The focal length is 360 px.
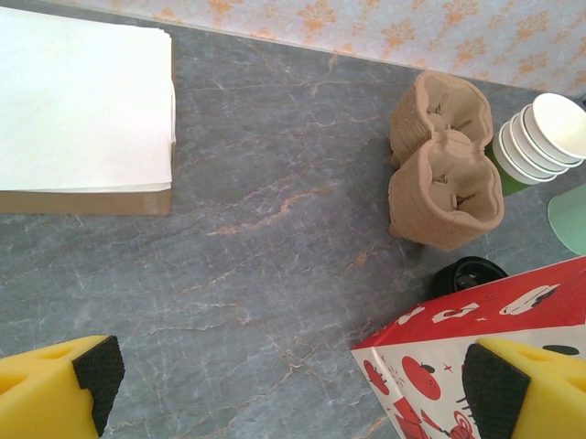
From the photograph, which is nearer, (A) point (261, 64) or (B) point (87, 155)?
(B) point (87, 155)

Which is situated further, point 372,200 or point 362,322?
point 372,200

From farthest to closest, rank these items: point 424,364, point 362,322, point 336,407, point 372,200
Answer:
point 372,200, point 362,322, point 336,407, point 424,364

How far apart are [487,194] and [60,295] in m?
0.454

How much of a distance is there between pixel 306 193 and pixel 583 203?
1.343 ft

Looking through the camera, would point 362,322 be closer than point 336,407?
No

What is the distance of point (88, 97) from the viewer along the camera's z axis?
0.359 metres

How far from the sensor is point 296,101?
51.4 centimetres

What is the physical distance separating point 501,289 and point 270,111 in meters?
0.351

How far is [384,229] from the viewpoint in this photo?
1.543 ft

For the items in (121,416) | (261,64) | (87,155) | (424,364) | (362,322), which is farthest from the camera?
(261,64)

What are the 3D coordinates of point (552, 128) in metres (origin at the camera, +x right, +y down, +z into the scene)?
(0.292, -0.102, 0.394)

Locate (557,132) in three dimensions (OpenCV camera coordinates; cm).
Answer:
(29.8, -9.8, 39.6)

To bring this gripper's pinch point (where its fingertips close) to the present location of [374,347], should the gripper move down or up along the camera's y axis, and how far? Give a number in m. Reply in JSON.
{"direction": "down", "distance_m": 0.087}

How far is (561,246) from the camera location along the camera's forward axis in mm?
550

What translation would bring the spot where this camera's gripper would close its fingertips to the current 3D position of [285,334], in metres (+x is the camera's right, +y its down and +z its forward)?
(-0.005, 0.087, 0.289)

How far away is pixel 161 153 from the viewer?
35.8 centimetres

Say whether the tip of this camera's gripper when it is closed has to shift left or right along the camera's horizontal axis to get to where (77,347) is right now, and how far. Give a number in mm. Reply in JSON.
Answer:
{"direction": "left", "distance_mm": 49}

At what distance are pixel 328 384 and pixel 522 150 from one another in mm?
341

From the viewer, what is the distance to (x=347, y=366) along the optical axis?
0.388 meters

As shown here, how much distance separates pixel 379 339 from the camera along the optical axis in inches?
13.82

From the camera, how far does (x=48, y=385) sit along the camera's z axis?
6.7 centimetres

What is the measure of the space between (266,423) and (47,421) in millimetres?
322

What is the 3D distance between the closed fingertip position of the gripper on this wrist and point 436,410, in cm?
25.7

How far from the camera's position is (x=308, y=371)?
0.375 metres

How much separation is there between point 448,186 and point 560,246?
0.265 meters

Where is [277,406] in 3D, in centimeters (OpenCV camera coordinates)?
(-1.1, 18.4, 35.4)
